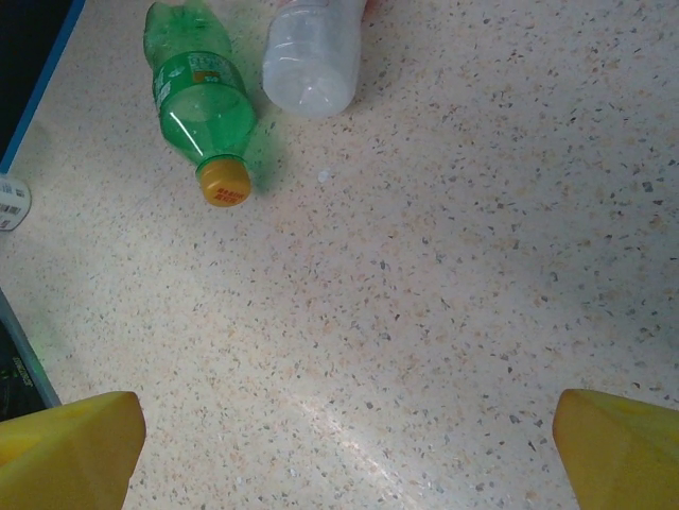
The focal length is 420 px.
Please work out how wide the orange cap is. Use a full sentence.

The width across the orange cap works out to 2.8cm.

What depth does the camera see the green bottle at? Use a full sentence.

The green bottle is at a depth of 25.3cm.

